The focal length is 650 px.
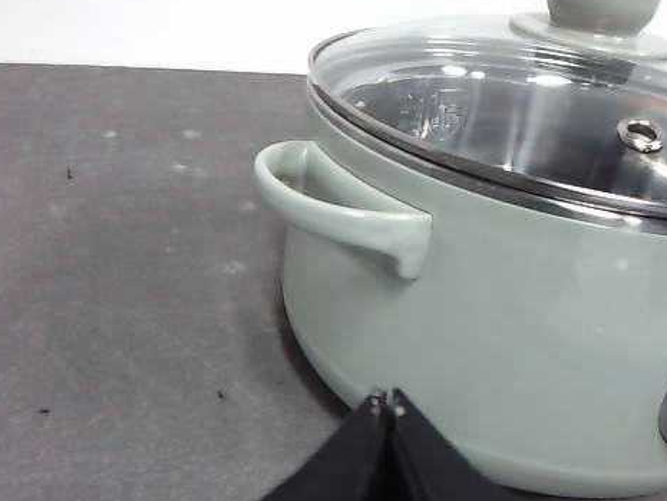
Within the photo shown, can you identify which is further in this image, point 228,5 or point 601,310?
point 228,5

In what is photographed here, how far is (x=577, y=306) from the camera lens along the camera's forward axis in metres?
0.206

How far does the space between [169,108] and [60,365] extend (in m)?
0.364

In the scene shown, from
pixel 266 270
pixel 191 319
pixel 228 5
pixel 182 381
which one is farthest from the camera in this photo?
pixel 228 5

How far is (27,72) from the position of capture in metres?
0.666

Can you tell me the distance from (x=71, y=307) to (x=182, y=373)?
0.260ft

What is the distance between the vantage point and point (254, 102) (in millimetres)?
665

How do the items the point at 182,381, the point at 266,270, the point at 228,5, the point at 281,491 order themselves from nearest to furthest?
the point at 281,491 < the point at 182,381 < the point at 266,270 < the point at 228,5

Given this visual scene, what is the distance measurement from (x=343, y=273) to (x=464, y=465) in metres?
0.161

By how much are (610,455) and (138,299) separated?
251mm

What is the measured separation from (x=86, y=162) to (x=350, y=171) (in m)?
0.332

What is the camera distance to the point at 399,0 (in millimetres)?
787

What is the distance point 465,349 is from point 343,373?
0.064m

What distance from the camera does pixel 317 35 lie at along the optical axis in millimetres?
782

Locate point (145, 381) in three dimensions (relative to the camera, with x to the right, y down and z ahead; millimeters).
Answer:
(-87, 61, 309)

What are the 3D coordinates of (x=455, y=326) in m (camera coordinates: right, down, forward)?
(0.043, 0.027, 0.227)

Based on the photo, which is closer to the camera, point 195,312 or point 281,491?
point 281,491

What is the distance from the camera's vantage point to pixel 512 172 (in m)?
0.201

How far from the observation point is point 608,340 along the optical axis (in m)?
0.209

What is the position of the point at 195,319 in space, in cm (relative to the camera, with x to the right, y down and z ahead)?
(-7.3, 3.7, 35.3)

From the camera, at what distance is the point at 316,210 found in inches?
8.63

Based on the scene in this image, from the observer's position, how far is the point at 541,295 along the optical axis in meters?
0.209
